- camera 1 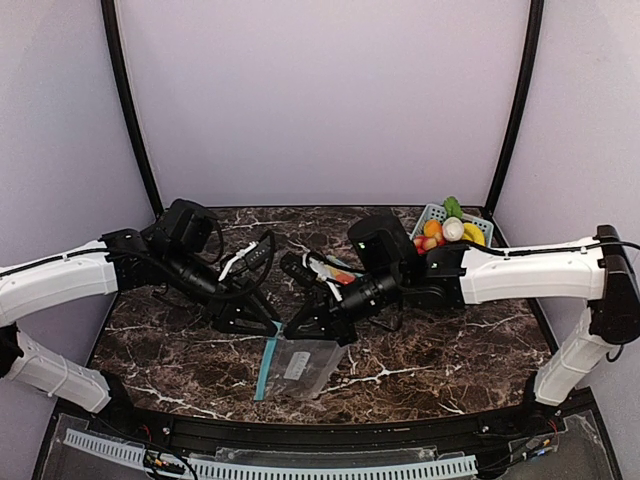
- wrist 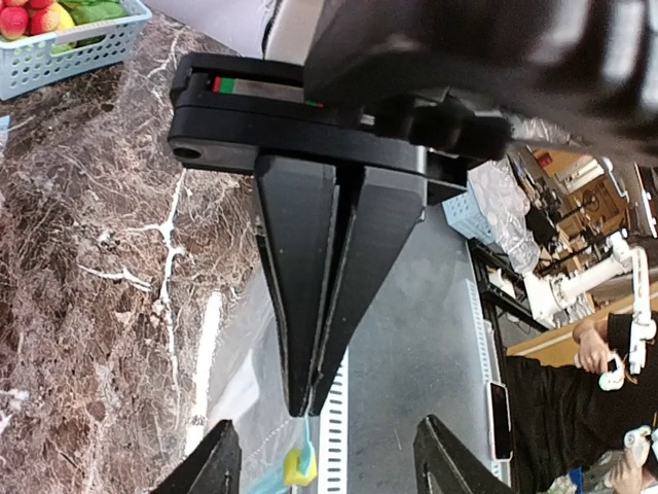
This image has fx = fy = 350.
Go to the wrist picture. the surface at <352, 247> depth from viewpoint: 9 cm
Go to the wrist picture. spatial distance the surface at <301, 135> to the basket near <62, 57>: 39 cm
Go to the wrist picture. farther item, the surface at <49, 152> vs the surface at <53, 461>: the surface at <49, 152>
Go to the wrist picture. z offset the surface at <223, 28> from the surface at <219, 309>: 25 cm
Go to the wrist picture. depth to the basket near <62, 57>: 28 cm
